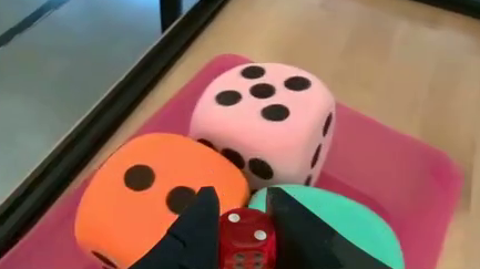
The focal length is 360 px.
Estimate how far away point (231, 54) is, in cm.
36.2
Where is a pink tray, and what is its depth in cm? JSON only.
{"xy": [387, 171], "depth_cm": 29.0}
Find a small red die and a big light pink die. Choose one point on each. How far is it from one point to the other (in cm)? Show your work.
Small red die: at (246, 228), depth ~ 8.4 cm
Big light pink die: at (264, 111), depth ~ 21.3 cm
Difference in the image plane ~ 4.7 cm
Depth difference = 21.3 - 8.4 = 12.9 cm
Straight-line distance = sqrt(difference in the image plane**2 + depth difference**2) = sqrt(4.7**2 + 12.9**2) = 13.7 cm
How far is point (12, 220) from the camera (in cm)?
24.4
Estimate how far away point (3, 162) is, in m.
1.159
